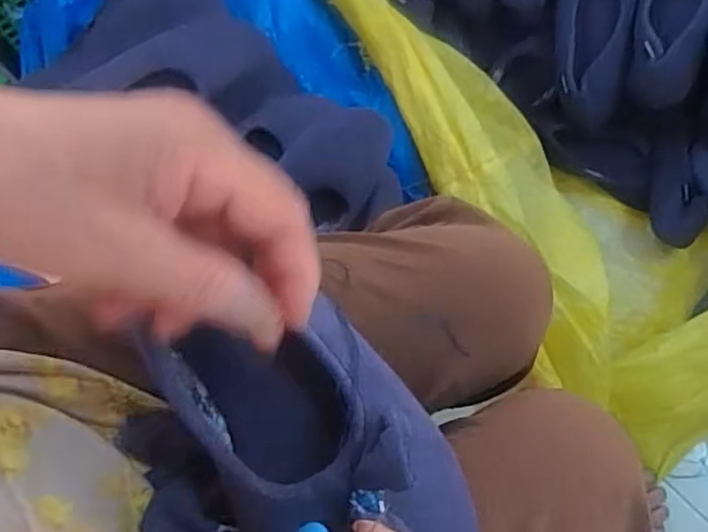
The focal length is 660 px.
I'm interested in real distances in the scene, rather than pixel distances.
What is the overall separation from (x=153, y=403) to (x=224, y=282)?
0.14 m

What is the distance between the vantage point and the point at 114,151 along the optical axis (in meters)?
0.21

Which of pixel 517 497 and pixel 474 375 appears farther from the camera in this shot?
pixel 474 375

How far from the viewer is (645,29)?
77.8 centimetres

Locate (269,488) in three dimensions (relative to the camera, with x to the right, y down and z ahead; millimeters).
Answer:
(-35, 94, 294)

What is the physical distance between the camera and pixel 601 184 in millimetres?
871

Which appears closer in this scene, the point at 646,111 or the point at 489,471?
the point at 489,471

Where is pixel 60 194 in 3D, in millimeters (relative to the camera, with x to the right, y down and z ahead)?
(-85, -22, 205)

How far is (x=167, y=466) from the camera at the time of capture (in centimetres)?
33.9

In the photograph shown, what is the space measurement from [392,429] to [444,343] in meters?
0.09

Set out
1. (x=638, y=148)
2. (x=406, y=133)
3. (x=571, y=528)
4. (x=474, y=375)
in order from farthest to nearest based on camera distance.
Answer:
(x=638, y=148), (x=406, y=133), (x=474, y=375), (x=571, y=528)

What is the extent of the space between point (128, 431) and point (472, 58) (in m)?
0.65

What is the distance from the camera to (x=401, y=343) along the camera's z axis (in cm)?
36.6

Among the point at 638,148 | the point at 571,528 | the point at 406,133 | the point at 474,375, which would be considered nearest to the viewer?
the point at 571,528

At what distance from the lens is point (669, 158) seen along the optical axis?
80.5cm

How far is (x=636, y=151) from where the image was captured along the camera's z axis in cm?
84.0

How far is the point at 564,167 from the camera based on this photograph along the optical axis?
0.88 metres

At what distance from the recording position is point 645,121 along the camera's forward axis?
0.81 m

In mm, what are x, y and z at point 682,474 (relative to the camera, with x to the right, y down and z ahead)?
(394, 250, 764)

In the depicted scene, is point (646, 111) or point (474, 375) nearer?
point (474, 375)

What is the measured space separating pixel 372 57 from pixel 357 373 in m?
0.52

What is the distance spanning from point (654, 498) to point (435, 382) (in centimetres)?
52.1

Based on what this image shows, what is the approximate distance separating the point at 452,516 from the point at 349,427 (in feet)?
0.21
